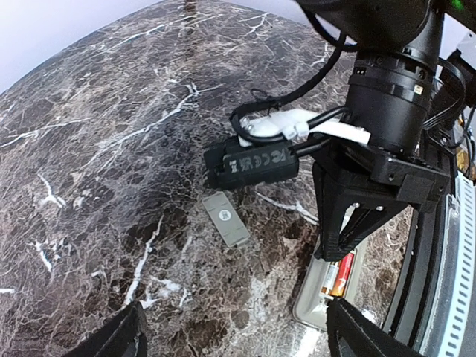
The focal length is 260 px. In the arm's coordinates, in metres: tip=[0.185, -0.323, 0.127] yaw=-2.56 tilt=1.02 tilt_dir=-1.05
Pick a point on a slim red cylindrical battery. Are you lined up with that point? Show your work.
Slim red cylindrical battery: pixel (346, 263)
Where the gripper would land if lowered straight down: (224, 324)
Offset right in the image ≈ 0.108 m
Offset up in the image ≈ 0.045 m
Image right, in the arm's axes = (cos(yaw), sin(yaw)) = (cos(-2.56), sin(-2.56)) = (-0.836, -0.549)
Image up, in the arm's axes = (-sin(yaw), cos(yaw)) = (0.549, -0.836)
Move = offset right · image right + offset up · image up = 0.108 · (-0.836, -0.549) + 0.045 · (0.549, -0.836) = (-0.066, -0.097) m
New position = tip + move = (0.185, -0.323) + (-0.066, -0.097) = (0.119, -0.420) m
Length of the move = √((-0.066)² + (-0.097)²) = 0.117 m
Lined up (within 0.02 m)? 0.117 ≥ 0.02, so no
